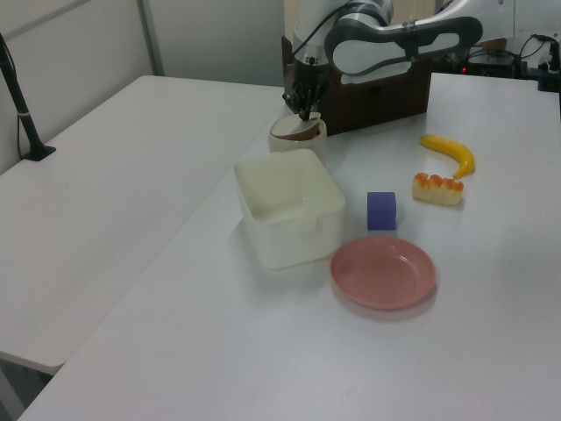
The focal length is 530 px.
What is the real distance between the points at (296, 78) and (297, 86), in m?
0.018
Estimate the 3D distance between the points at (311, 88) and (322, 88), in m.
0.047
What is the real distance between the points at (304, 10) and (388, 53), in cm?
18.7
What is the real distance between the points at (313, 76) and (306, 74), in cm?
1.6
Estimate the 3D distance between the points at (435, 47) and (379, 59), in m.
0.093
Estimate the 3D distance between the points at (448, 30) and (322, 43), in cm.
25.2
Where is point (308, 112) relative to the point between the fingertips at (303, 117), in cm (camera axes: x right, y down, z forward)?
0.9, -0.8, -2.4
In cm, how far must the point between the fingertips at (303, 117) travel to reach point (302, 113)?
2.9
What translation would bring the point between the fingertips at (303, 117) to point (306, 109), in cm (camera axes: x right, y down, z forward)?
0.4, -1.2, -4.4
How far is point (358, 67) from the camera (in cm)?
93.8
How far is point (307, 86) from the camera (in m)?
1.147
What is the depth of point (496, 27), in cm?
87.8
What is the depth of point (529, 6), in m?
0.840
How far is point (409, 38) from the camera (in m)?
0.890
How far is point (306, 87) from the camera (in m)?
1.147
